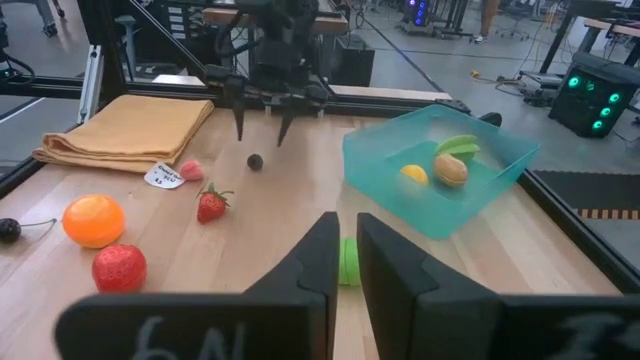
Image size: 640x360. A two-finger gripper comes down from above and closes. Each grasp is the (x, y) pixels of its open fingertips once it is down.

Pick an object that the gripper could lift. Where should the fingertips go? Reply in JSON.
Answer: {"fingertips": [[422, 167], [471, 189]]}

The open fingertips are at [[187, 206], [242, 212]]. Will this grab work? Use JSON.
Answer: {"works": true}

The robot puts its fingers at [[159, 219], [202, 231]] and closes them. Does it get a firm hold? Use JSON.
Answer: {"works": false, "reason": "misses"}

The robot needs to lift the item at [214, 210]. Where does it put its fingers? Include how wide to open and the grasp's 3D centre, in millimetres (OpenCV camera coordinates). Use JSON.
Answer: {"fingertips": [[196, 205], [233, 213]], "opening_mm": 50, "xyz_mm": [-129, 41, 400]}

